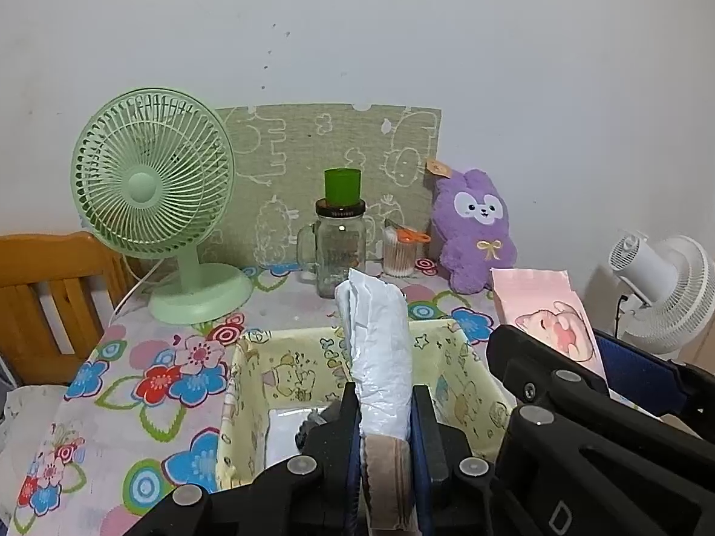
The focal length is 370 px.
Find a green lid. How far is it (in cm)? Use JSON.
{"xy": [342, 184], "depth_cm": 48.6}
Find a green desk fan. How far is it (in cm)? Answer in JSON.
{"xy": [154, 156], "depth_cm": 32.8}
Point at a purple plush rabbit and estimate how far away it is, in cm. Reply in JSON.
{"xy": [470, 216], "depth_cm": 57.6}
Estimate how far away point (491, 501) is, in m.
0.064
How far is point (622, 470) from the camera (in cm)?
4.7
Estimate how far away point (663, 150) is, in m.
0.696
